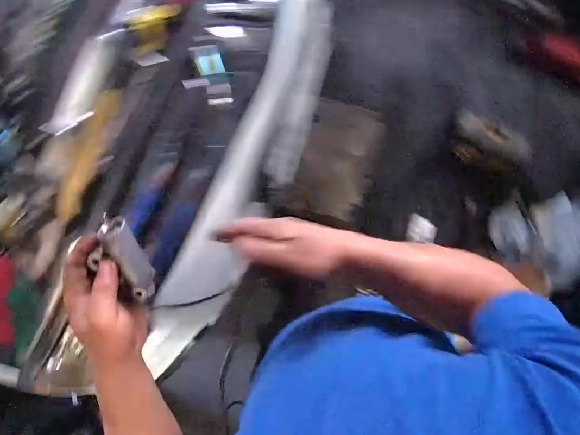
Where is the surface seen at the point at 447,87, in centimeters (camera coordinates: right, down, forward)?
(68.4, -55.4, 124.8)

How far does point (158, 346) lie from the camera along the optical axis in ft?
1.943

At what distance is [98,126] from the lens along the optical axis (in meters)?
0.426

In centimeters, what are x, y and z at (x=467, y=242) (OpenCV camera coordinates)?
(75.4, 10.7, 127.5)

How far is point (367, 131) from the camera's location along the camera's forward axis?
48.78 inches

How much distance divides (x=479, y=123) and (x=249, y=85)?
1.113 m

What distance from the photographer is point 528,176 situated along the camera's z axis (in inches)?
45.29

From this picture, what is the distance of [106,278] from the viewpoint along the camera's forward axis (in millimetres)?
272

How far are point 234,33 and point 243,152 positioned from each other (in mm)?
217

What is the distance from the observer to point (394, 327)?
1.136ft

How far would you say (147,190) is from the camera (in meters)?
0.477

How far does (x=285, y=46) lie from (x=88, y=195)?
0.459m

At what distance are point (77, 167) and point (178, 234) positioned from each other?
0.662ft

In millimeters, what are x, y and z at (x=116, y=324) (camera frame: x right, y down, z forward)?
(-157, 99, 264)

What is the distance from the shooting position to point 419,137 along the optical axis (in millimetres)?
1291

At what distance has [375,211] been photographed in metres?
1.236

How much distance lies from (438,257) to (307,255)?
0.148 meters
